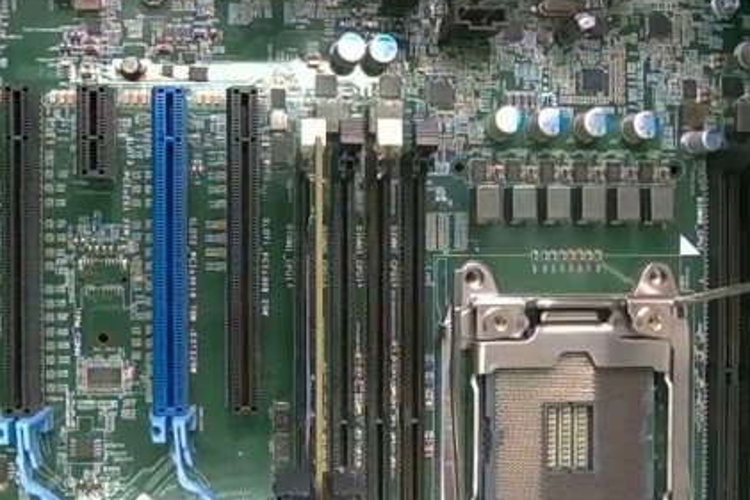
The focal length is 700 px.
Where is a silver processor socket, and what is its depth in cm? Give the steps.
Position in the image: (570, 431)
Opposite edges: (444, 429), (688, 429)
Apparent size = 688 - 444 = 244 px
True size ≈ 7.4 cm
Depth = focal length * true size / apparent size = 700 * 7.4 / 244 = 21.2 cm
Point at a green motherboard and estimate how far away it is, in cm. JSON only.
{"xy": [122, 52], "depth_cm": 19.9}
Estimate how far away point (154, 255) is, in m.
0.190
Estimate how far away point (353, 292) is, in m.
0.201
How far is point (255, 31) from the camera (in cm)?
20.1
